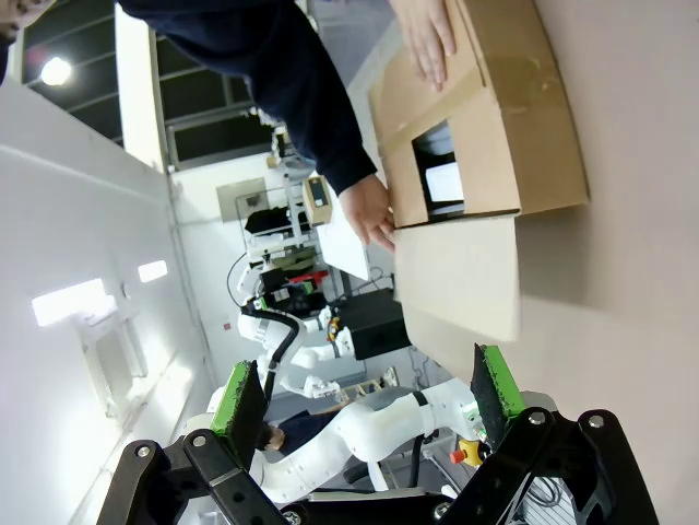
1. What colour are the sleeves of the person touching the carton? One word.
Navy
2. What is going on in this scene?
The view is turned sideways in a bright white room, with a person's hands on an open cardboard box that rests on a table. White robot arms and assorted equipment are in the background. Black gripper fingers with green pads reach in from the bottom edge.
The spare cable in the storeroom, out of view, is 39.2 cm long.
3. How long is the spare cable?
The spare cable is 39.2 cm long.
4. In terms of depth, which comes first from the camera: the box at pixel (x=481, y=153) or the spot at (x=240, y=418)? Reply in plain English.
The spot at (x=240, y=418) is closer.
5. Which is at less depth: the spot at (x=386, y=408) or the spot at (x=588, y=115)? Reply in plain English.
That would be the spot at (x=588, y=115).
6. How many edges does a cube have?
Twelve edges
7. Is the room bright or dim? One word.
Bright
